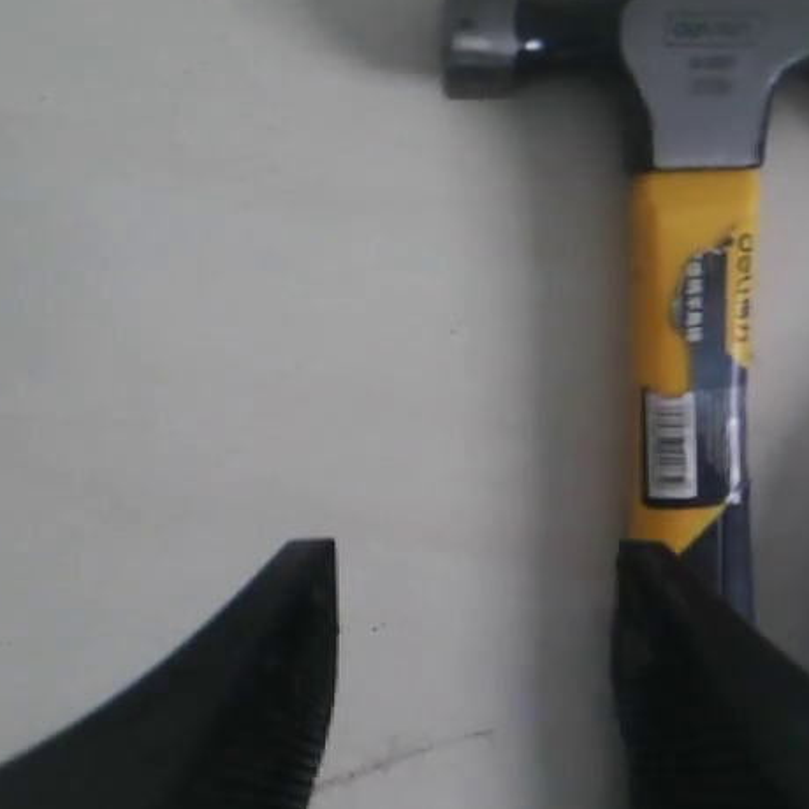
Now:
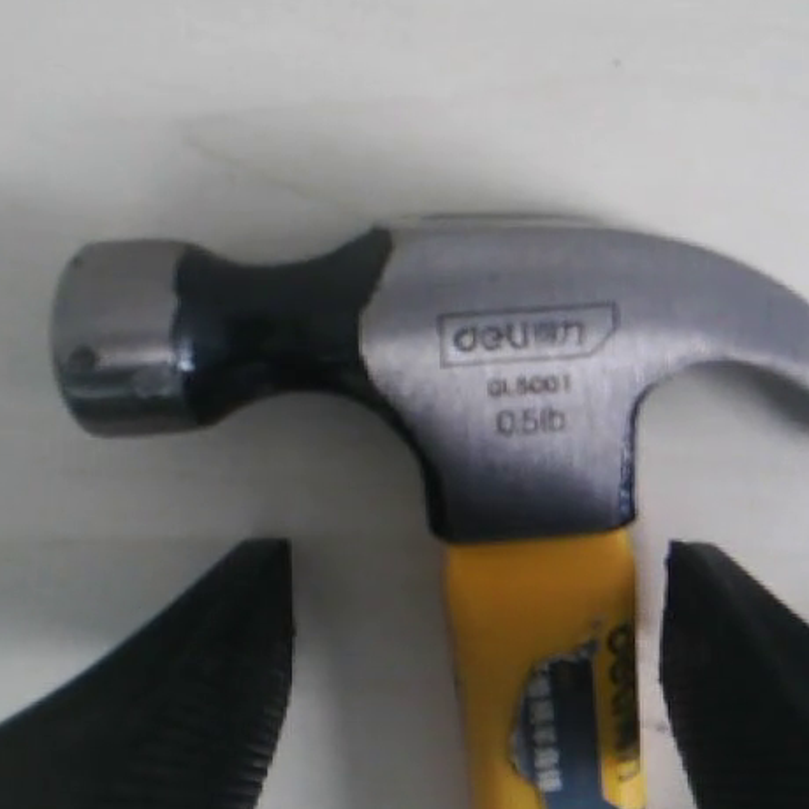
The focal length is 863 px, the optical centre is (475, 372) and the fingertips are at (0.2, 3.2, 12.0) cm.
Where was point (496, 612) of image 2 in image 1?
[672, 218]
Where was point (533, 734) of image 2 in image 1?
[687, 302]
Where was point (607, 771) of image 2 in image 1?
[729, 331]
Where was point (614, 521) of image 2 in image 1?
[751, 160]
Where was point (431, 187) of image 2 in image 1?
out of view
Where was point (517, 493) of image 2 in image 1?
[698, 135]
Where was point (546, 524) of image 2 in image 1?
[711, 158]
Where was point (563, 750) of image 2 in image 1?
[705, 314]
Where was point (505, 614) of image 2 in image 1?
[678, 219]
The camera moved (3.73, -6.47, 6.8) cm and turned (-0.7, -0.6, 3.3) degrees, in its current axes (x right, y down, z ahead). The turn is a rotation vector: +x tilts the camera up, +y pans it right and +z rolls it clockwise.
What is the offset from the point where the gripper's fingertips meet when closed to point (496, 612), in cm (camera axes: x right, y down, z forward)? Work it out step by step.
Match in image 1: (672, 218)
Lens distortion: small
Corrected for the turn = (672, 218) rotated by (0.7, 0.6, -3.3) degrees = (672, 195)
Shift in y = 195 - 612 = -417 px
Pixels from centre = 195 - 372 = -177 px
Depth = (focal length · move down - pixels from centre · move ahead) / shift = (863 · (-6.47) - (-177) · 6.8) / (-417) = (-5583.61 - (-1203.6)) / (-417) = -4380.01 / (-417) = 10.5 cm
Right of the camera = (x - centre x) · depth / focal length = (496 - 475) · 10.5 / 863 = 0.3 cm
Down from the camera = (y - centre y) · depth / focal length = (612 - 372) · 10.5 / 863 = 2.9 cm
Offset = (right, down, depth) - fingertips = (0.3, 2.9, 10.5) - (0.2, 3.2, 12.0) = (0.1, -0.3, -1.5) cm
Between the fingers? yes
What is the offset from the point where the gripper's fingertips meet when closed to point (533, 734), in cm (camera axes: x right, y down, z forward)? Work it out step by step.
Match in image 1: (687, 302)
Lens distortion: small
Corrected for the turn = (687, 302) rotated by (0.7, 0.6, -3.3) degrees = (692, 279)
Shift in y = 279 - 734 = -455 px
Pixels from centre = 279 - 372 = -93 px
Depth = (focal length · move down - pixels from centre · move ahead) / shift = (863 · (-6.47) - (-93) · 6.8) / (-455) = (-5583.61 - (-632.4)) / (-455) = -4951.21 / (-455) = 10.9 cm
Right of the camera = (x - centre x) · depth / focal length = (533 - 475) · 10.9 / 863 = 0.7 cm
Down from the camera = (y - centre y) · depth / focal length = (734 - 372) · 10.9 / 863 = 4.6 cm
Offset = (right, down, depth) - fingertips = (0.7, 4.6, 10.9) - (0.2, 3.2, 12.0) = (0.5, 1.4, -1.1) cm
Between the fingers? yes
